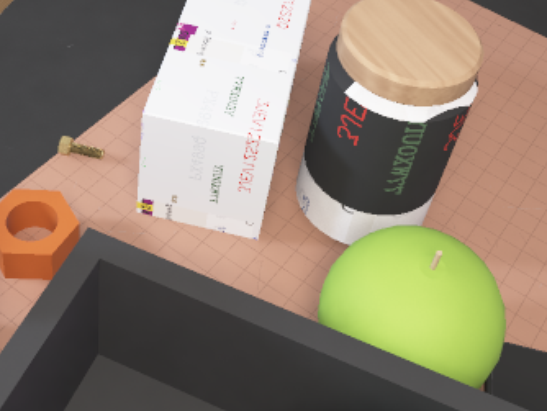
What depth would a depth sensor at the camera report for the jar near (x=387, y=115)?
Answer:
39.6 cm.
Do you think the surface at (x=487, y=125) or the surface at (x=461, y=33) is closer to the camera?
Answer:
The surface at (x=461, y=33).
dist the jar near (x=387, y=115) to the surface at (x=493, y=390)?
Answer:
13.5 cm.
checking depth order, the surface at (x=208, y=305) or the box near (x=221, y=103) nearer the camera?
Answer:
The surface at (x=208, y=305).
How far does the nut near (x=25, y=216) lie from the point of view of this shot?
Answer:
44.3 cm.
